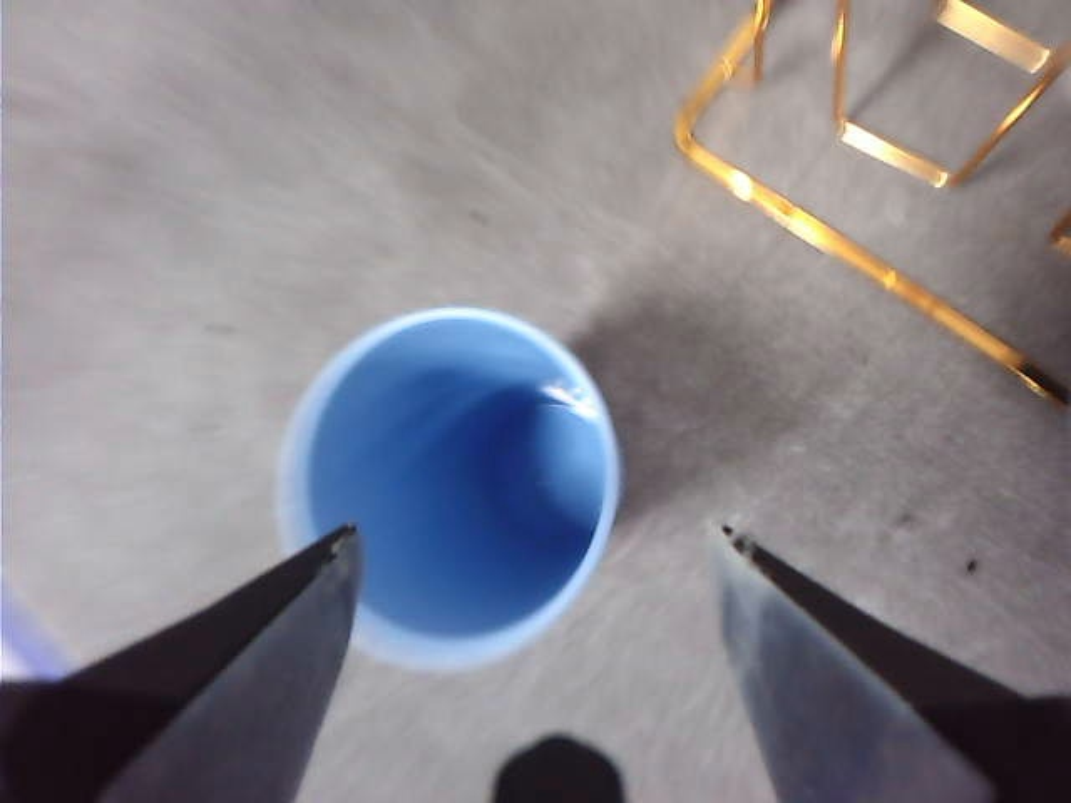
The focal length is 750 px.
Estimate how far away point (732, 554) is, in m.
0.124
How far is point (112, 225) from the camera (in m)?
0.344
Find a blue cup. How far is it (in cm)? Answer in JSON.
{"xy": [452, 434], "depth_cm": 25.9}
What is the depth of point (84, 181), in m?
0.351
